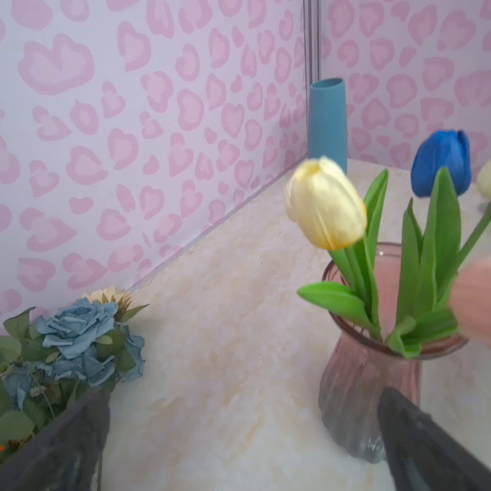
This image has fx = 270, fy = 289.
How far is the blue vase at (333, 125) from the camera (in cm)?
58.8
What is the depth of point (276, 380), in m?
0.38
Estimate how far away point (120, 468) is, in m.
0.34
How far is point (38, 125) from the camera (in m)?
0.41
